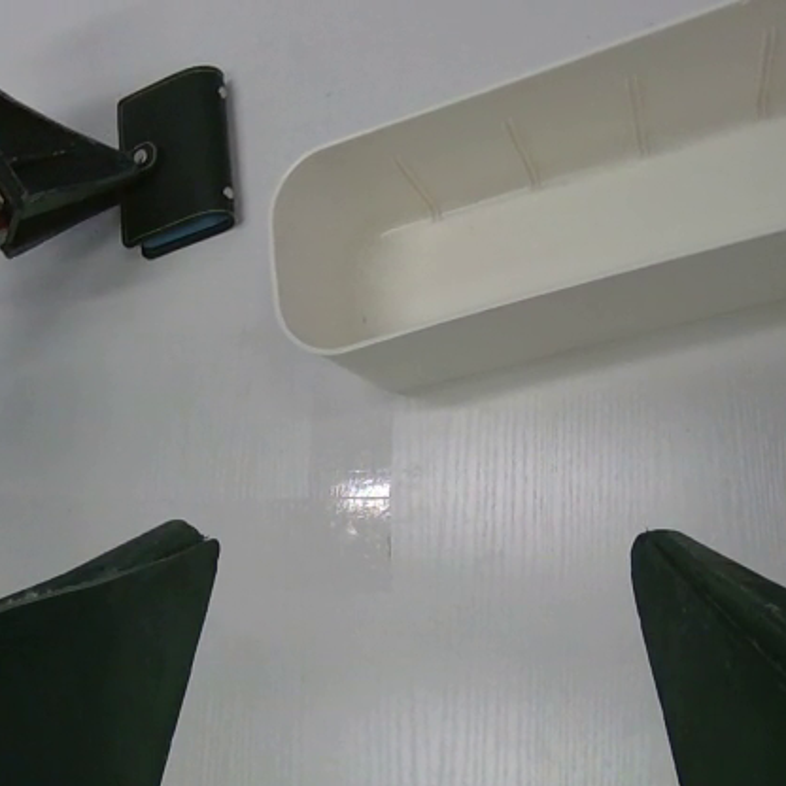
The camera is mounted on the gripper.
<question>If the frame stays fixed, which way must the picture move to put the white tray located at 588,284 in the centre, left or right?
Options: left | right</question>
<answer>left</answer>
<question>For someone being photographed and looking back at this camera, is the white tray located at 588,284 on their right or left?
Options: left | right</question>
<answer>left</answer>
